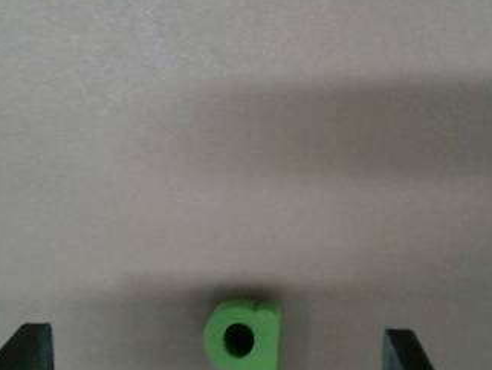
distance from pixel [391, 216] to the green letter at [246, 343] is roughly 7 centimetres
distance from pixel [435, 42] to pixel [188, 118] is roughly 8 centimetres
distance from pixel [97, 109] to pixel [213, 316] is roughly 8 centimetres
